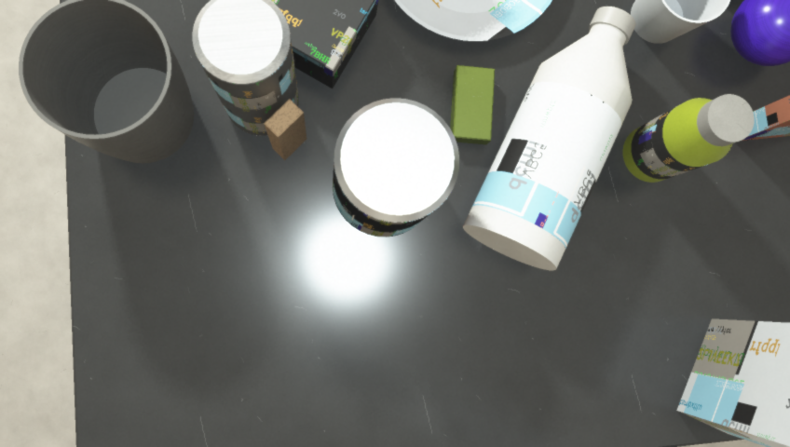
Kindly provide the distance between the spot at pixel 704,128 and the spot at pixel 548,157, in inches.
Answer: 3.8 in.
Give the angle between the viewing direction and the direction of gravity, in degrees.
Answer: 8°.
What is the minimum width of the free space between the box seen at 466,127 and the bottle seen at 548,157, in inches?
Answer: 0.4 in.
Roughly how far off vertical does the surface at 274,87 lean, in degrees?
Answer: 0°.
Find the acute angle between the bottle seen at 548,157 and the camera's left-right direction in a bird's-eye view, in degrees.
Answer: 64°.
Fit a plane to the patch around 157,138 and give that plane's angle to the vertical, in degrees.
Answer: 3°.
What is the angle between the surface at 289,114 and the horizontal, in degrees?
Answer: 0°.
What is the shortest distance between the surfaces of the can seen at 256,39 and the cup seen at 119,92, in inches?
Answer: 0.6 in.
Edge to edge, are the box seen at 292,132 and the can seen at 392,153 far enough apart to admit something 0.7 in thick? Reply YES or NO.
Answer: YES.
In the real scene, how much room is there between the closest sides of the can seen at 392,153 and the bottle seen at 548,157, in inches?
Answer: 1.0 in.
